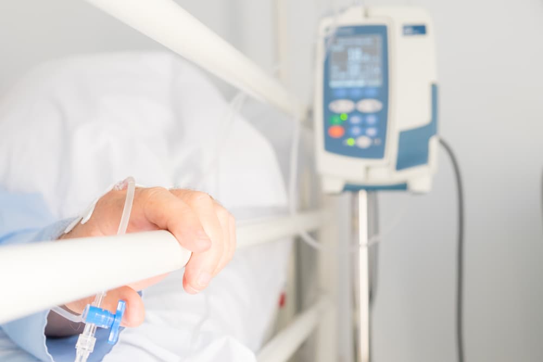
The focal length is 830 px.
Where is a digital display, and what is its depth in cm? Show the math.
Position in the image: (356, 61)
Edge pixels: (329, 80), (382, 44)
Span in pixels = √((382 - 329)² + (80 - 44)²) = 64 px
Actual span ≈ 7.7 cm
Depth = focal length · actual span / span in pixels = 830 · 7.7 / 64 = 99.9 cm
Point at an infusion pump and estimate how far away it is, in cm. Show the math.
Position in the image: (376, 100)
Edge pixels: (376, 188), (377, 7)
Span in pixels = √((377 - 376)² + (188 - 7)²) = 181 px
Actual span ≈ 21.4 cm
Depth = focal length · actual span / span in pixels = 830 · 21.4 / 181 = 98.1 cm
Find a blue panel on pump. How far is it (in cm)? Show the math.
Position in the image: (356, 91)
Edge pixels: (354, 156), (358, 26)
Span in pixels = √((358 - 354)² + (156 - 26)²) = 130 px
Actual span ≈ 15.5 cm
Depth = focal length · actual span / span in pixels = 830 · 15.5 / 130 = 99.0 cm
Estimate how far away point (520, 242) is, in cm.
120.7
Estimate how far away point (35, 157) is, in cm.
86.3
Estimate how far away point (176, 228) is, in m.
0.541
